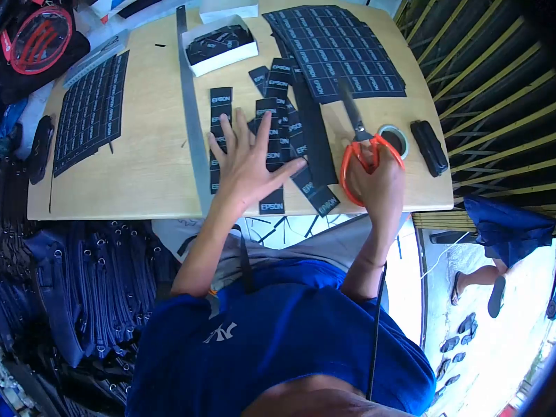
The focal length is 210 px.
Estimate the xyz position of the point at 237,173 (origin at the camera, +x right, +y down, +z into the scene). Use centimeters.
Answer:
(-5.4, -4.6, 27.9)

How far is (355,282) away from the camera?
32.5 cm

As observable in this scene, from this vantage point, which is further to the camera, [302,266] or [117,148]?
[302,266]

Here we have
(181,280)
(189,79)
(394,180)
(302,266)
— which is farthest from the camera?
(302,266)

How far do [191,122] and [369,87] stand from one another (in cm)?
33.9

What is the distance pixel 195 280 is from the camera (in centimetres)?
30.4

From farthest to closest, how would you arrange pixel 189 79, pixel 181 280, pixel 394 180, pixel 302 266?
pixel 302 266 → pixel 189 79 → pixel 181 280 → pixel 394 180

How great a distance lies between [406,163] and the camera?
325 millimetres

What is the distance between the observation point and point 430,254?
105.1cm

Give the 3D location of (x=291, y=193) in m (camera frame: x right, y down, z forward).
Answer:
(0.022, -0.023, 0.328)

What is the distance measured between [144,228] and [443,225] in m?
1.35

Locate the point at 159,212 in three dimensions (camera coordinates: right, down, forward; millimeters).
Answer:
(-201, 7, 323)

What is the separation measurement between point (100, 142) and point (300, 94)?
1.406 ft

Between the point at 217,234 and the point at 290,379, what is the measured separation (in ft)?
0.67

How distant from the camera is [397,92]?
0.33 meters

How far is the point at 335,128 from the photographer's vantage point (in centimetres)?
33.2

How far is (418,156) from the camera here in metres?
0.33

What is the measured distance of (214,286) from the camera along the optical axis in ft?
1.80

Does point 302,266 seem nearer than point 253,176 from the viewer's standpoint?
No

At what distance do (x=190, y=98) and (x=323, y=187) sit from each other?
0.29m

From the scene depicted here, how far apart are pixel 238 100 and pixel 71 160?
438mm

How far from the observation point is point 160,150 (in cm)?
33.0

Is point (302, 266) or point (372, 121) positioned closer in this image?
point (372, 121)
